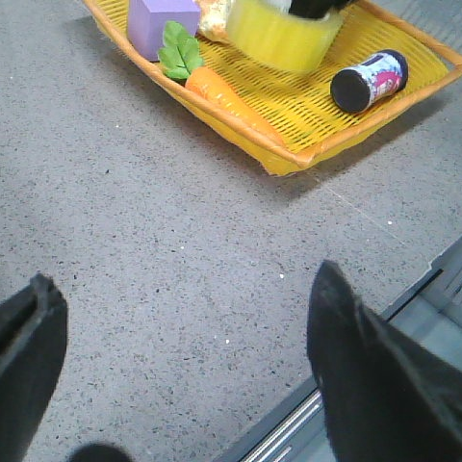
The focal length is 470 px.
[request] Width across the small can, please. (in metres)
[reply] ~0.04 m
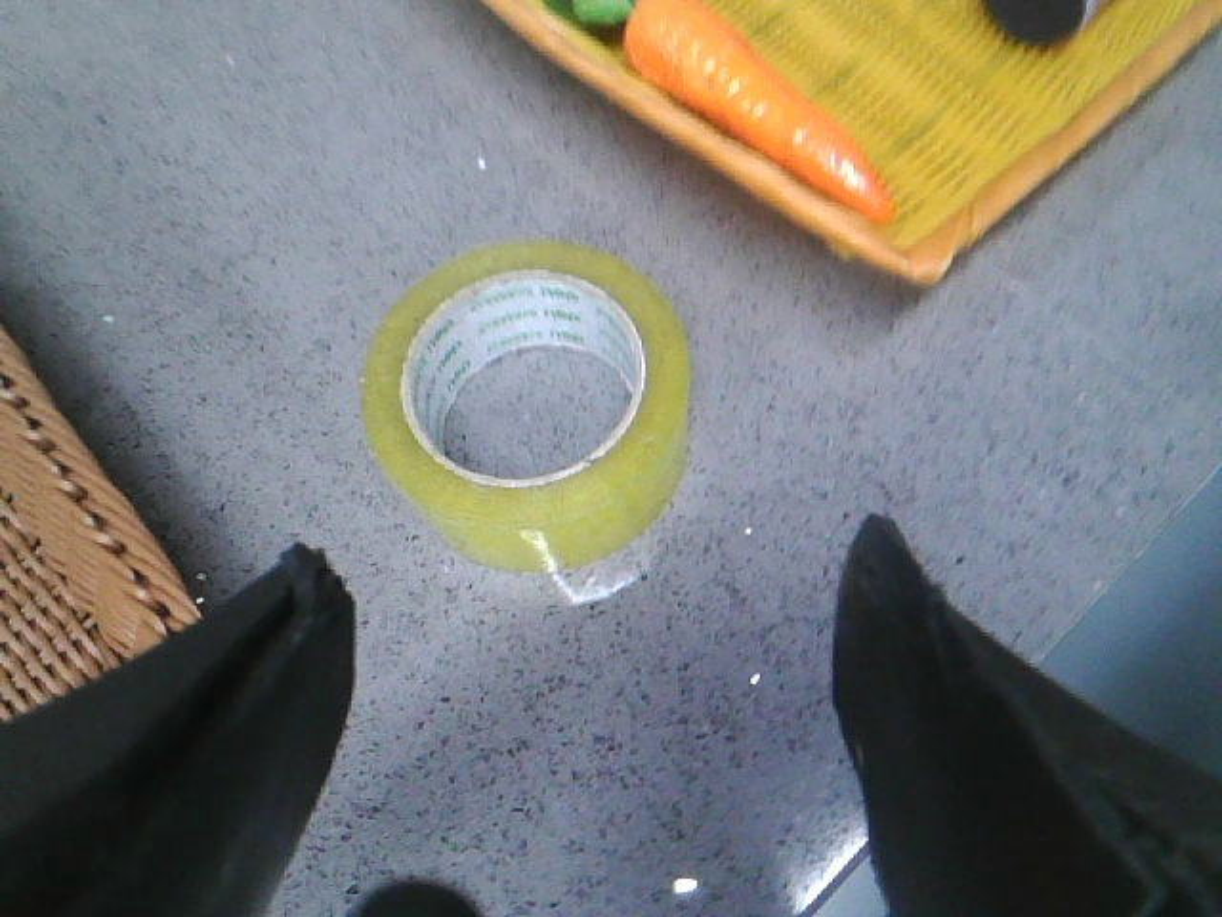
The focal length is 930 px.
[request] Width across the tape, please. (in metres)
[reply] ~0.11 m
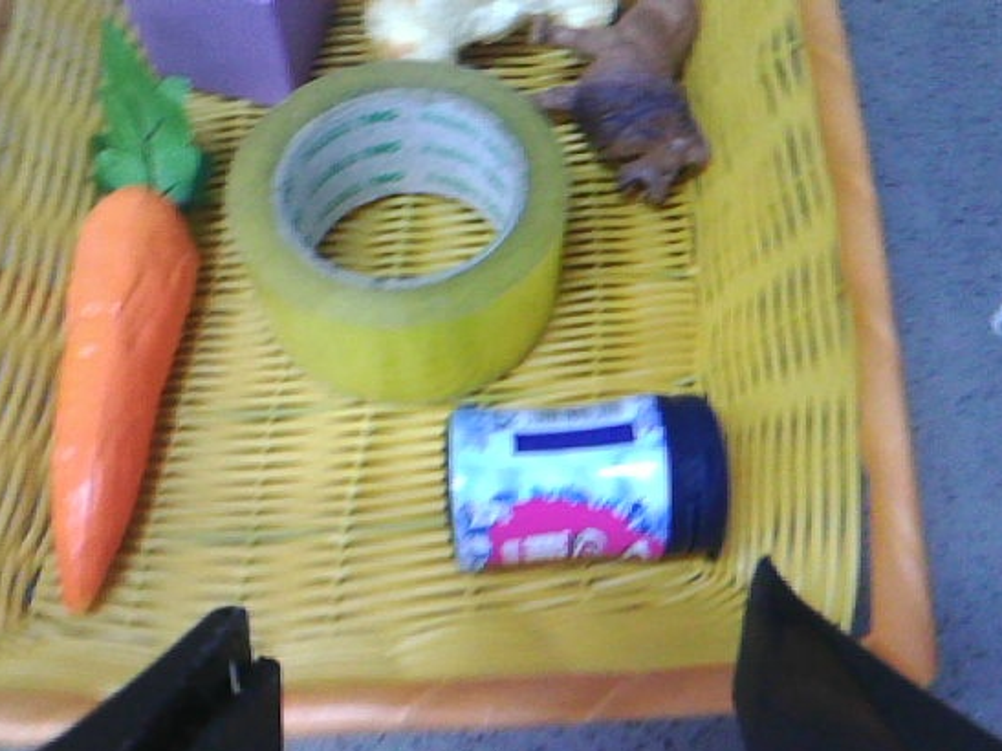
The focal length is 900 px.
[request] Width across the small bottle, please. (in metres)
[reply] ~0.04 m
